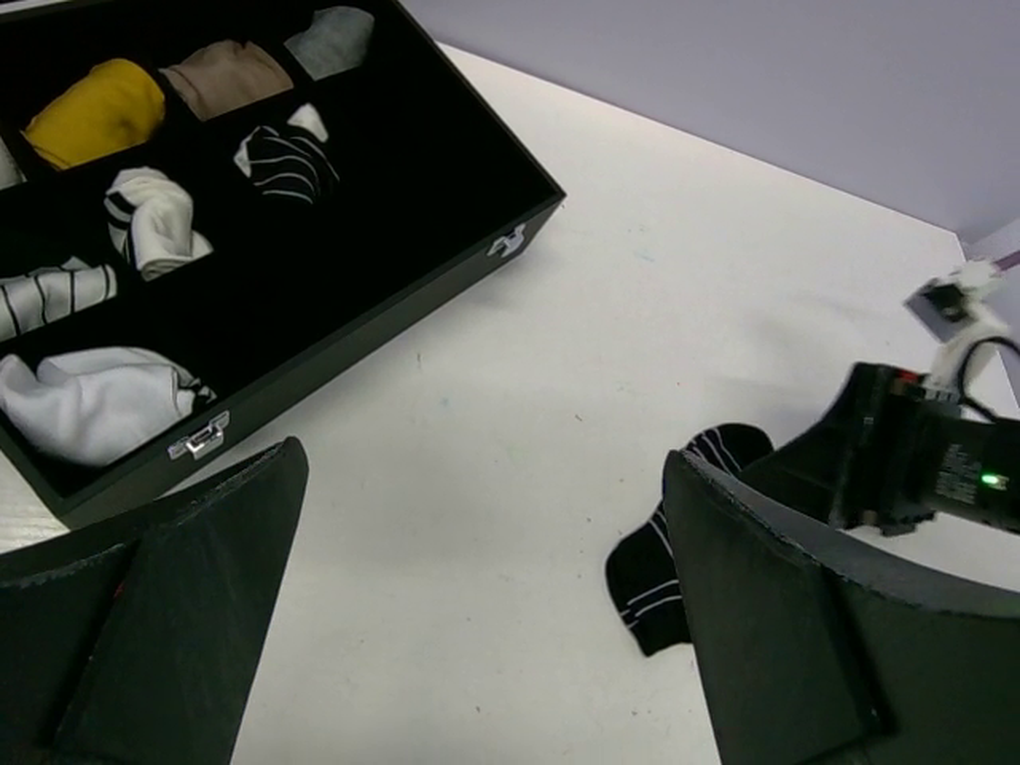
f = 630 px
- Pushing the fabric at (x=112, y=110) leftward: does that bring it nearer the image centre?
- No
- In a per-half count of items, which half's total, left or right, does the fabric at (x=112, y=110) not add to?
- Right
